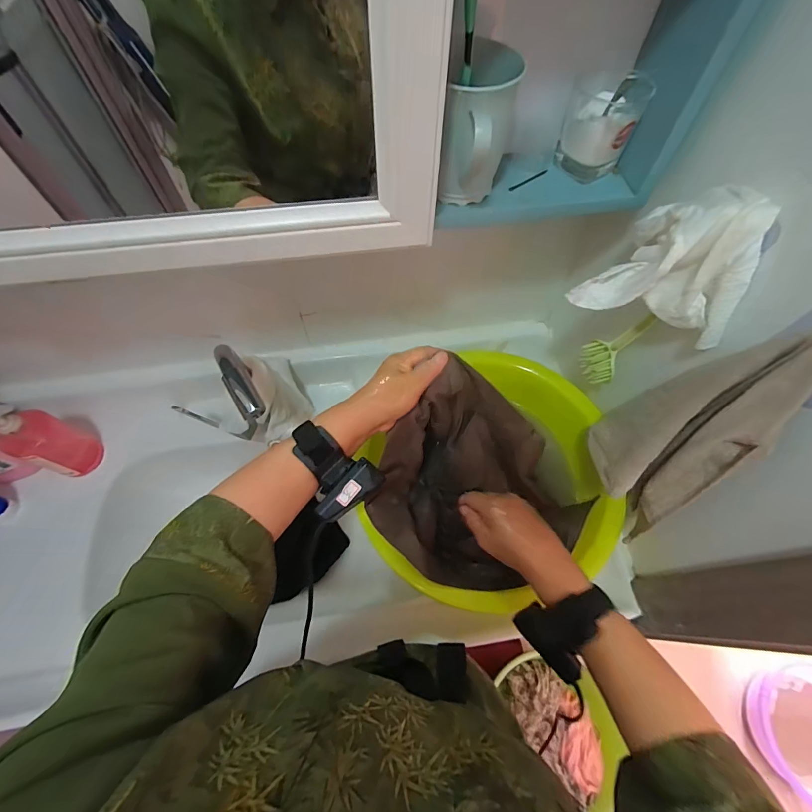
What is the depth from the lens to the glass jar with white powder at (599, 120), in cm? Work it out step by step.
Edge pixels: (638, 71), (579, 181)
True span across the view ≈ 11.9 cm
Apparent span = √((638 - 579)² + (181 - 71)²) = 125 px
Focal length ≈ 390 px
Depth = focal length × true span / apparent span = 390 × 11.9 / 125 = 37.1 cm
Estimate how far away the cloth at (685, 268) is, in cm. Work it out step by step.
Edge pixels: (760, 193), (695, 349)
True span across the view ≈ 14.7 cm
Apparent span = √((760 - 695)² + (349 - 193)²) = 169 px
Depth = focal length × true span / apparent span = 390 × 14.7 / 169 = 33.9 cm
